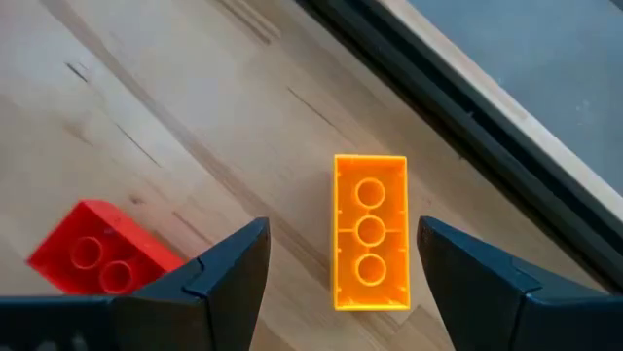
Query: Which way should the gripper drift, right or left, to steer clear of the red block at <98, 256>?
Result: right
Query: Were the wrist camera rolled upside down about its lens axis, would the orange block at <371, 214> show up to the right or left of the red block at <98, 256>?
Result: left
